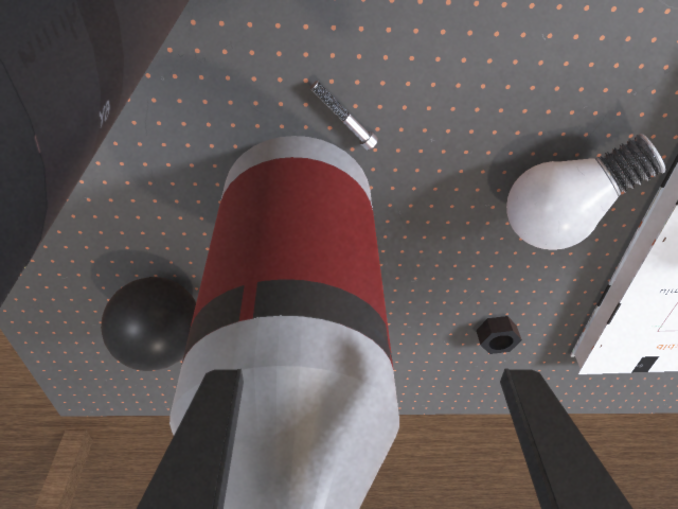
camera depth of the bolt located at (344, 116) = 0.175 metres
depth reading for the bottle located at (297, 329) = 0.120 metres
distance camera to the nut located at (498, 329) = 0.259 metres
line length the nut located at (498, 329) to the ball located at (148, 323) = 0.173 metres
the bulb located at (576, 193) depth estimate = 0.174 metres
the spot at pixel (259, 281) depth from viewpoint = 0.132 metres
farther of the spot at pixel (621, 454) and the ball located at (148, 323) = the spot at pixel (621, 454)
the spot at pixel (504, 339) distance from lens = 0.271 metres
